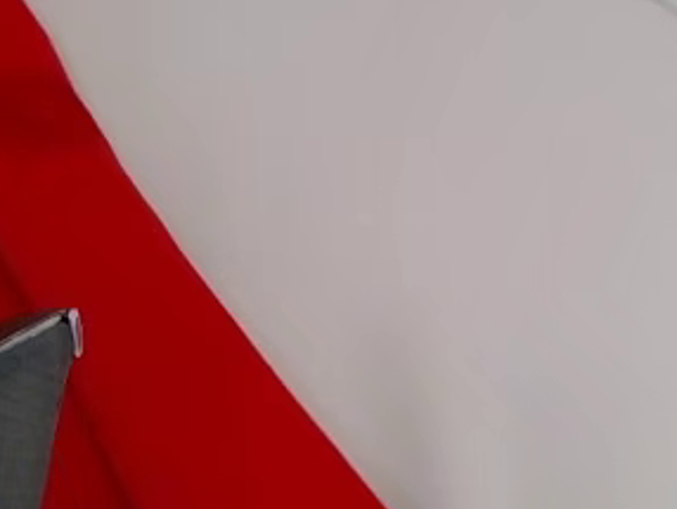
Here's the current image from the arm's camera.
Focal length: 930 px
From the look of it, the surface at x=306, y=403 is 19.6 centimeters from the camera.
The vector from the surface at x=453, y=401 to the surface at x=306, y=403 has a length of 3.1 centimeters.
Between the surface at x=327, y=353 and the surface at x=107, y=114, the lens is nearest to the surface at x=327, y=353.
Of the surface at x=427, y=481 and the surface at x=432, y=323, the shallower in depth is the surface at x=427, y=481.
Of the surface at x=453, y=401 and the surface at x=235, y=237, the one nearer the lens is the surface at x=453, y=401.
